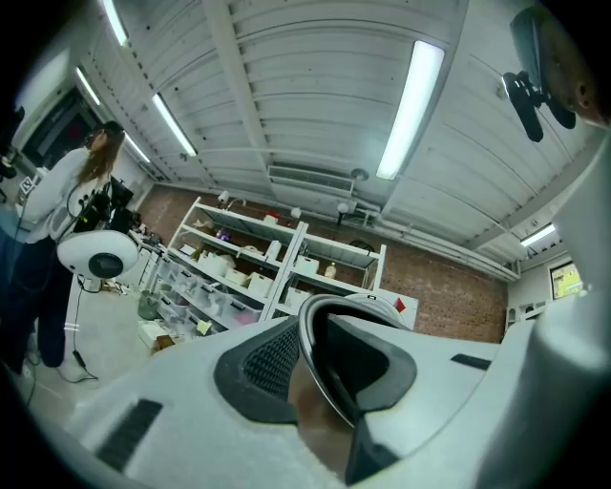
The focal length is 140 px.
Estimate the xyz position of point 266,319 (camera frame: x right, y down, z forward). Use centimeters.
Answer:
(-44.7, 76.3, 134.0)

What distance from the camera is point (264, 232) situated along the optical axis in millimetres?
2019

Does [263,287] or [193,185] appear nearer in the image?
[263,287]

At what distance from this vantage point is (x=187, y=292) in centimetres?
142.9

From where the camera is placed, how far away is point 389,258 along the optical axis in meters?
2.130

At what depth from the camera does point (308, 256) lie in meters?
2.168

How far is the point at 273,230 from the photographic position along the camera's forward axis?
1813 mm

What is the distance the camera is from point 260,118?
142.6cm

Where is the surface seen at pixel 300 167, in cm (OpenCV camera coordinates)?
(-16.0, -117.1, 203.7)

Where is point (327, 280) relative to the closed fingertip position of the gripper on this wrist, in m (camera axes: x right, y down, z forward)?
(0.169, 0.316, 1.349)

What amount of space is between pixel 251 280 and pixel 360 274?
1.487 meters

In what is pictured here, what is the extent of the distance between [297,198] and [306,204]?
19.2 cm

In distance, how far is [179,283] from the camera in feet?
4.828

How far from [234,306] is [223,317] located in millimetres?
220

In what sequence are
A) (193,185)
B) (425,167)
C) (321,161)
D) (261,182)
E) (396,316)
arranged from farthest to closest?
(193,185)
(261,182)
(321,161)
(425,167)
(396,316)

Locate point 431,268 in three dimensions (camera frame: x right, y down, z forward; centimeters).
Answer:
(203.9, 41.2, 202.1)

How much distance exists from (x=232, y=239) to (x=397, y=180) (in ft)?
8.710

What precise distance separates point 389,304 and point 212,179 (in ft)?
13.665

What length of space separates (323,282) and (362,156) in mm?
1551

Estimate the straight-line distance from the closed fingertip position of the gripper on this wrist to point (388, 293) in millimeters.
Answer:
1572

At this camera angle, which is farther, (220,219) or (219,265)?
(220,219)

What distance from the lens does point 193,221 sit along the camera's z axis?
227.0 cm

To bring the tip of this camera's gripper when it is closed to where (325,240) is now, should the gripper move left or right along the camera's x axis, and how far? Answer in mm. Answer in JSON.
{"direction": "right", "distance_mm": 155}

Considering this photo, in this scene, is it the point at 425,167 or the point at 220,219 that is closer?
the point at 425,167

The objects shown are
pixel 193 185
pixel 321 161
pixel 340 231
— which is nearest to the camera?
pixel 321 161

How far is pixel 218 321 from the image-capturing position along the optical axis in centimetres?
129.7

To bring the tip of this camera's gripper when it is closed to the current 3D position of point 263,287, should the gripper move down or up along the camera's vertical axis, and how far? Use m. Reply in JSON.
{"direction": "down", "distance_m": 0.411}
